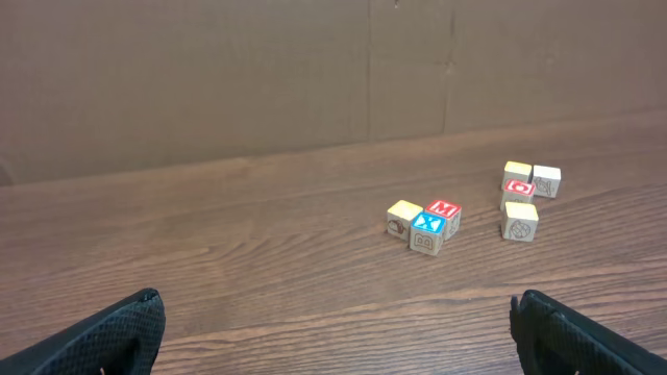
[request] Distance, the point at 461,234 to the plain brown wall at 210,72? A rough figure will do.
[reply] 18 inches
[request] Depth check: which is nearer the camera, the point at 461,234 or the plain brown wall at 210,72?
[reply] The point at 461,234
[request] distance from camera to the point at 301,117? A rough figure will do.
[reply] 24 inches
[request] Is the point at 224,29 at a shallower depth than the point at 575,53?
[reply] Yep
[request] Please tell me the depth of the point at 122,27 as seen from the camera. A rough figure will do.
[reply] 20 inches
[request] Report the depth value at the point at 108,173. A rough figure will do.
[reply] 24 inches
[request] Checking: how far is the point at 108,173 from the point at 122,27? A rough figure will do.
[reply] 10 inches
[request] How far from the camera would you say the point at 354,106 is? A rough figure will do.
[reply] 24 inches
